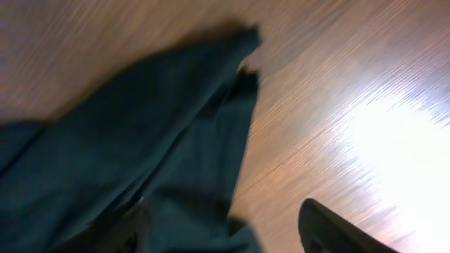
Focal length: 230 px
to reach the black fabric at pixel (141, 155) do the jaws go right?
A. No B. Yes
=> A. No
what's the forward distance to the black fabric at pixel (141, 155) from the fingertips along the gripper's pointing direction
A. 6 inches B. 13 inches C. 9 inches
=> A. 6 inches
